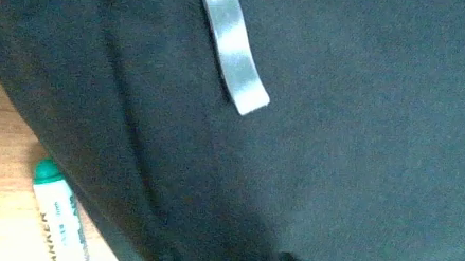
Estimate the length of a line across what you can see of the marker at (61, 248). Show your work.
Actual span ≈ 1.2 cm
Endpoints: (49, 252), (84, 243)
Apparent span = √((84 − 49)² + (252 − 243)²) = 36 px
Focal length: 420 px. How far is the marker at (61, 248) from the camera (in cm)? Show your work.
Distance from the camera = focal length × actual span / apparent span = 420 × 1.2 / 36 = 14.0 cm
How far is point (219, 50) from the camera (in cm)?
15.2
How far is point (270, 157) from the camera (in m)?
0.164
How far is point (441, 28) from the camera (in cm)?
21.3
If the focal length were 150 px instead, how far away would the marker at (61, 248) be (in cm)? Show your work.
Distance from the camera = focal length × actual span / apparent span = 150 × 1.2 / 36 = 5.0 cm
